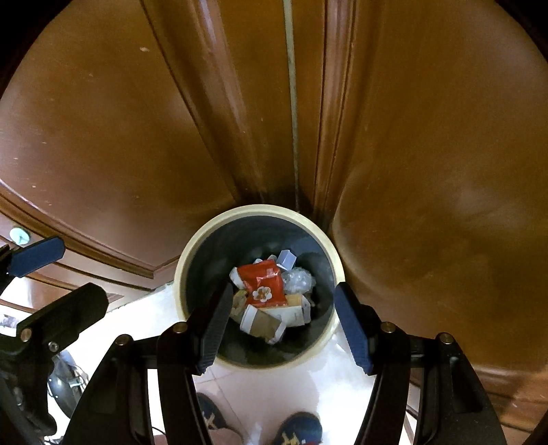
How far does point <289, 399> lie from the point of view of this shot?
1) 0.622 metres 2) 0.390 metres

2

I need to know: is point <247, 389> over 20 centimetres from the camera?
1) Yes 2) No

1

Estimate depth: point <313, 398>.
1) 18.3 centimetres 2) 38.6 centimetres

2

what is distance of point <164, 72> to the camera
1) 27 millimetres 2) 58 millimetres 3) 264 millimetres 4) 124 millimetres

4

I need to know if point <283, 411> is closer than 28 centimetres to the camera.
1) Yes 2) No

2

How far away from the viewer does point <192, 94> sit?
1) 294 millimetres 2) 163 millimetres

2

